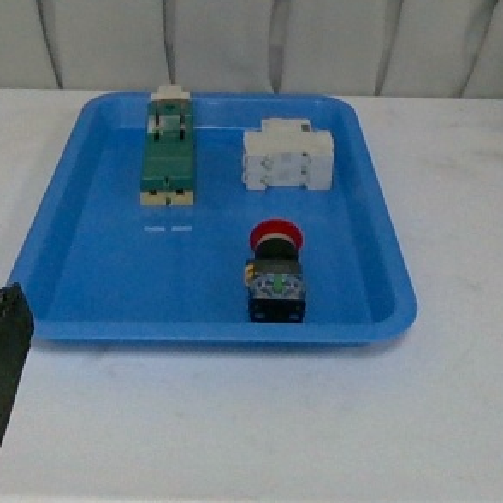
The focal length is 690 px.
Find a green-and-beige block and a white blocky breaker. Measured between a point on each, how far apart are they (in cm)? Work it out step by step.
Green-and-beige block: pixel (171, 151), depth ~ 58.1 cm
White blocky breaker: pixel (286, 158), depth ~ 57.7 cm
Gap across the image ~ 9.7 cm
Depth gap = 58.1 - 57.7 = 0.4 cm
Total distance = sqrt(gap across the image**2 + depth gap**2) = sqrt(9.7**2 + 0.4**2) = 9.7 cm
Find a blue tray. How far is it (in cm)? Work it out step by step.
Pixel: (91, 276)
Edges: (38, 213), (390, 220)
Span in the image = sqrt((390 - 38)**2 + (220 - 213)**2) = 352 px
Actual span ~ 26.2 cm
Distance from the camera = focal length * actual span / span in the image = 690 * 26.2 / 352 = 51.4 cm
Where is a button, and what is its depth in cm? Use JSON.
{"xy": [272, 269], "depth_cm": 45.4}
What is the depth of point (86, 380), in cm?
41.7
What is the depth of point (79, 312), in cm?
46.4
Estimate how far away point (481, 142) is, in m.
0.671
